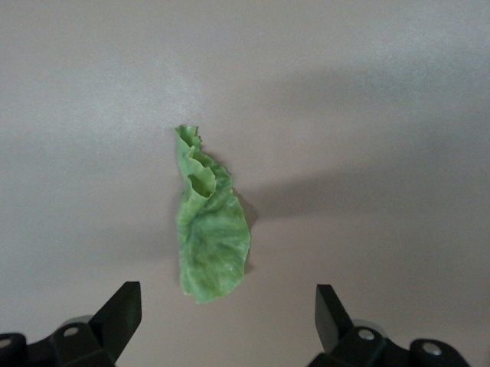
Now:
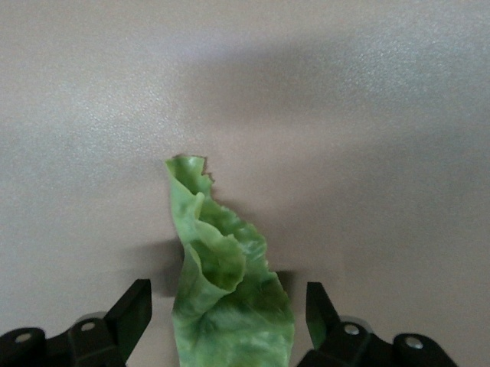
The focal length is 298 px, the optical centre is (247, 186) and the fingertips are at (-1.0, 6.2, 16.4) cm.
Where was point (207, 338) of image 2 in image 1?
[195, 236]
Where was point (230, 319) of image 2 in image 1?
[209, 225]
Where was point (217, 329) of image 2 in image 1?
[202, 231]
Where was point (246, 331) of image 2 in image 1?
[219, 235]
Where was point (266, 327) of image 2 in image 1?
[232, 234]
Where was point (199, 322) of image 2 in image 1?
[190, 224]
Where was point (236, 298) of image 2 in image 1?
[212, 210]
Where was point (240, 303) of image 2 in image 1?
[215, 215]
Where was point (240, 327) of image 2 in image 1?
[215, 232]
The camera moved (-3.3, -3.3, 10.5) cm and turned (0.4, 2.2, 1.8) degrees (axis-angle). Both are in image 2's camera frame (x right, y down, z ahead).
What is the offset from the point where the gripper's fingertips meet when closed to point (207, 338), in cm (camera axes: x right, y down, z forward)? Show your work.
Match in image 1: (195, 236)
Lens distortion: small
Without the rotation = (195, 236) rotated by (-0.4, -2.2, -1.8) degrees = (185, 240)
Parallax in y = 240 − 338 = -98 px
Pixels from centre = 240 − 186 = 54 px
Depth = (focal length × move down − pixels from centre × move ahead) ÷ parallax = (298 × (-3.3) − 54 × 10.5) ÷ (-98) = (-983.4 − 567) ÷ (-98) = -1550.4 ÷ (-98) = 15.8 cm
Right of the camera = (x − centre x) × depth ÷ focal length = (207 − 247) × 15.8 ÷ 298 = -2.1 cm
Down from the camera = (y − centre y) × depth ÷ focal length = (338 − 186) × 15.8 ÷ 298 = 8.1 cm
Offset = (right, down, depth) − fingertips = (-2.1, 8.1, 15.8) − (-1.0, 6.2, 16.4) = (-1.1, 1.9, -0.6) cm
Would the fingertips close on that exact spot? no
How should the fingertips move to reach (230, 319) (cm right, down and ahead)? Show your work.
Match in image 1: (209, 225)
Lens distortion: small
Without the rotation = (209, 225) rotated by (-0.4, -2.2, -1.8) degrees = (199, 229)
Parallax in y = 229 − 319 = -90 px
Pixels from centre = 229 − 186 = 43 px
Depth = (focal length × move down − pixels from centre × move ahead) ÷ parallax = (298 × (-3.3) − 43 × 10.5) ÷ (-90) = (-983.4 − 451.5) ÷ (-90) = -1434.9 ÷ (-90) = 15.9 cm
Right of the camera = (x − centre x) × depth ÷ focal length = (230 − 247) × 15.9 ÷ 298 = -0.9 cm
Down from the camera = (y − centre y) × depth ÷ focal length = (319 − 186) × 15.9 ÷ 298 = 7.1 cm
Offset = (right, down, depth) − fingertips = (-0.9, 7.1, 15.9) − (-1.0, 6.2, 16.4) = (0.1, 0.9, -0.5) cm
Would the fingertips close on that exact spot? yes
